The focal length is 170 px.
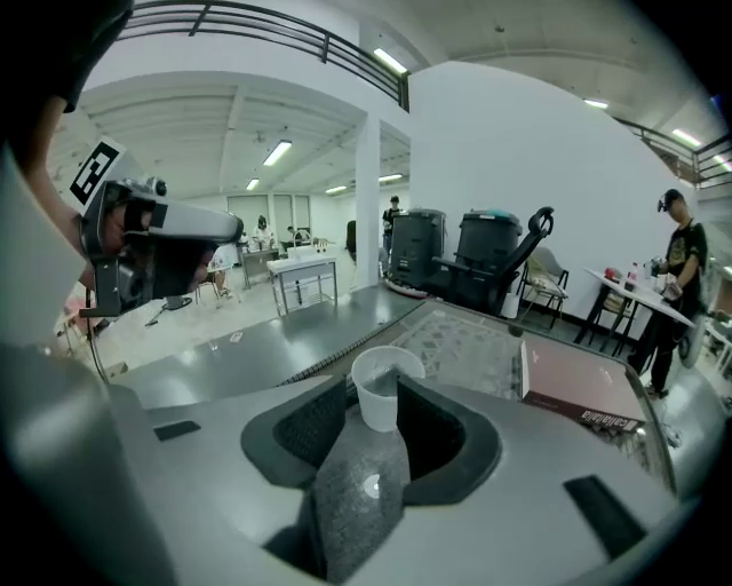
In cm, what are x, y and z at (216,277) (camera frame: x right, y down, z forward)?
(-272.0, -28.4, 257.6)

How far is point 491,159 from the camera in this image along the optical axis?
153.6 centimetres

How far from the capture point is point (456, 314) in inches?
17.07

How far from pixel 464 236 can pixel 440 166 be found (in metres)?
1.296

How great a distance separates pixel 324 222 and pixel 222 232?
5448 mm

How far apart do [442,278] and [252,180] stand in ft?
16.476

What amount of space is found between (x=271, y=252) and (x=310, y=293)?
190.0 cm

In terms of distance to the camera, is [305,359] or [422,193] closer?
[305,359]

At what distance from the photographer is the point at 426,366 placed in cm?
27.7

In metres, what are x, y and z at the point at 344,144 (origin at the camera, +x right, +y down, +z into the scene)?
(-0.398, -2.717, 2.601)

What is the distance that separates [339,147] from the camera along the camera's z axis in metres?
2.618

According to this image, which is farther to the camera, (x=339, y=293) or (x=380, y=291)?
(x=339, y=293)

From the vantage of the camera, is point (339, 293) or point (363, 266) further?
point (339, 293)

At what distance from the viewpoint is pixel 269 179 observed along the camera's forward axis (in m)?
4.184

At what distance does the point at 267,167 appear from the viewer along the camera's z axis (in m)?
3.400

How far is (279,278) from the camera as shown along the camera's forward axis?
1.588 meters

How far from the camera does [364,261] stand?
228.8 centimetres

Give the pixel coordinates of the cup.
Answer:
(384, 386)
